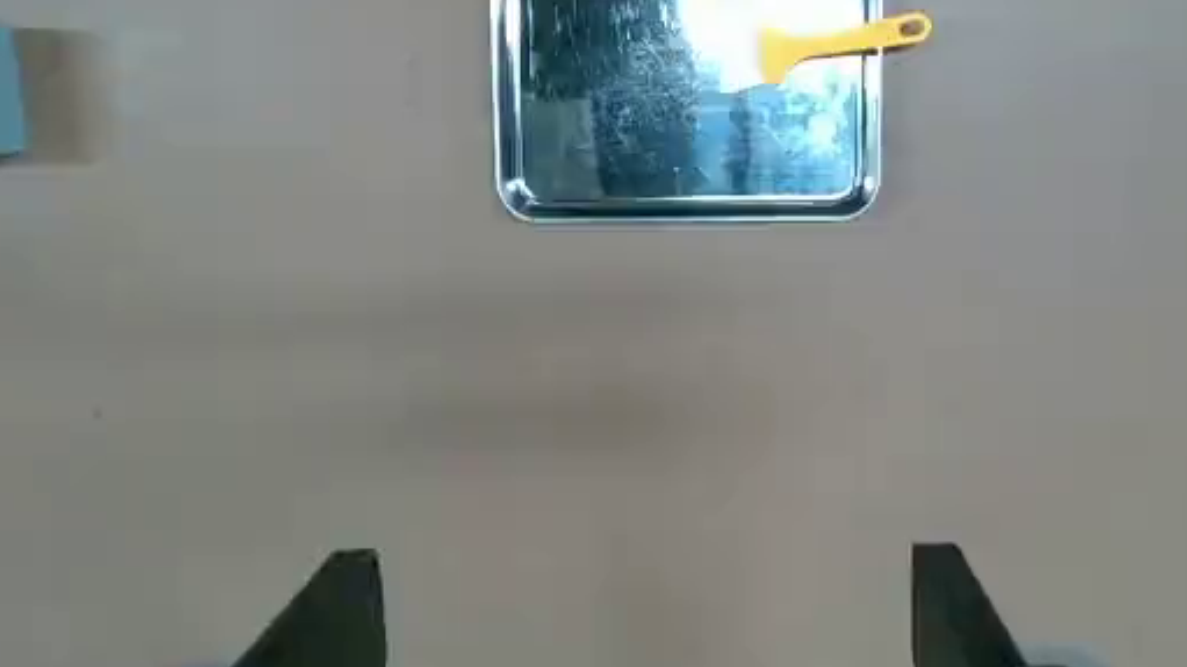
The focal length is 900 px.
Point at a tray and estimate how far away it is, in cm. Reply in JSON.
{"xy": [653, 103], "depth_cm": 63.5}
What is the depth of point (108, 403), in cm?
67.8
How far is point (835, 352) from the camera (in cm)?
65.4
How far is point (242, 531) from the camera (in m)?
0.688
